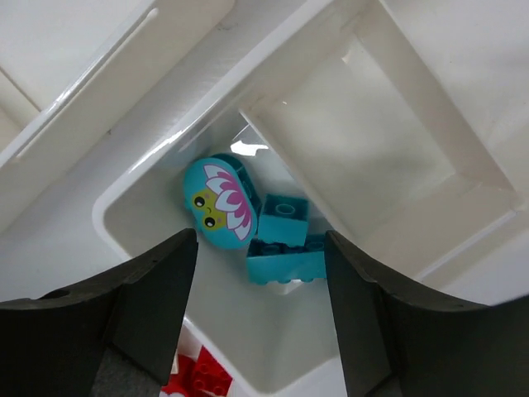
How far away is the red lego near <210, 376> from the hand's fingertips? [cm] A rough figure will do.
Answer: 17 cm
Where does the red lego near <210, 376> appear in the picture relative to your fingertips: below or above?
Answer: below
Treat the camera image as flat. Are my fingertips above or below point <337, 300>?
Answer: above
